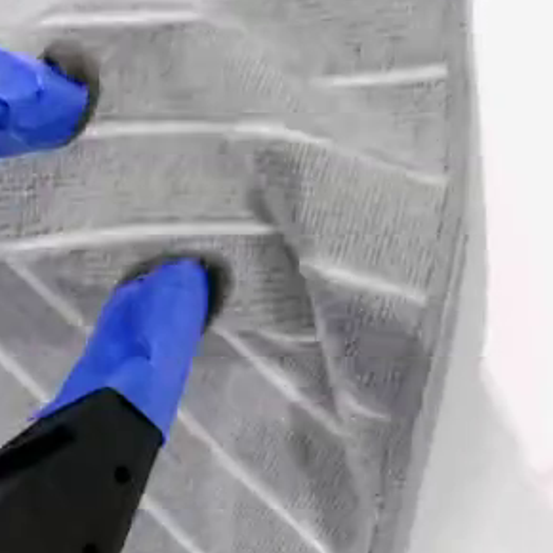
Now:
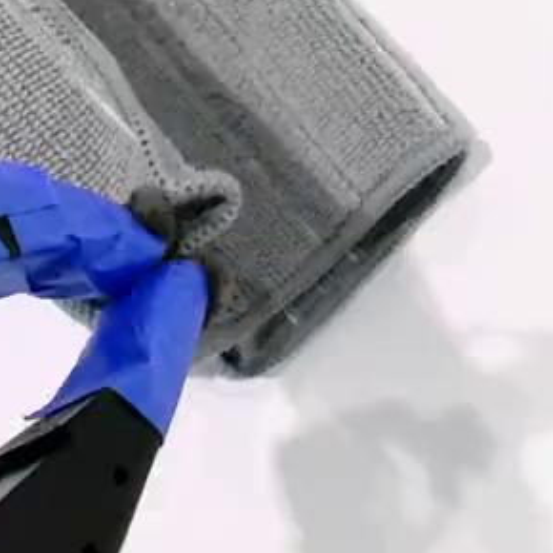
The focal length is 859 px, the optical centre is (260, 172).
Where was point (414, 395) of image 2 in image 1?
out of view
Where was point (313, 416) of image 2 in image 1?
out of view
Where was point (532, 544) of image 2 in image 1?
out of view
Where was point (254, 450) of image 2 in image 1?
out of view
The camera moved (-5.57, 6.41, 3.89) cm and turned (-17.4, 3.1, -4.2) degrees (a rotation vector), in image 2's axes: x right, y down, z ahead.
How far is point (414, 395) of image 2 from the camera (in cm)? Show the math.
Match in image 1: out of view, so can't triangulate
Depth: about 20.8 cm
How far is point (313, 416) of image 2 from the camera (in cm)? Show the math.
Match in image 1: out of view, so can't triangulate
Depth: about 22.1 cm
